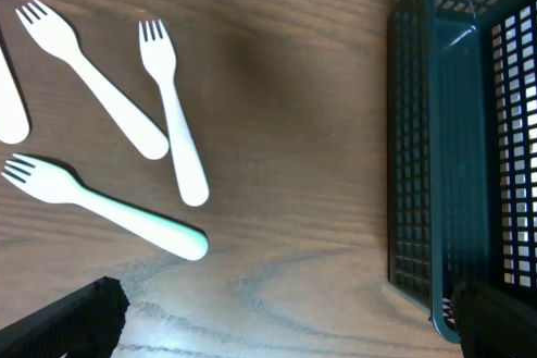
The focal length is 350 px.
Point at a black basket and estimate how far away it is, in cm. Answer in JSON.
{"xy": [489, 220], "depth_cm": 32.6}
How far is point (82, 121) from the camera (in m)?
0.270
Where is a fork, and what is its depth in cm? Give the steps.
Pixel: (41, 179)
Opposite edges: (5, 163), (204, 254)
Span in the image = √((204 − 5)² + (254 − 163)²) = 219 px
True span ≈ 15.9 cm
Depth = focal length × true span / span in the image = 350 × 15.9 / 219 = 25.4 cm
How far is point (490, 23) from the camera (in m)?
0.338
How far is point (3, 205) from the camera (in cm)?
25.2
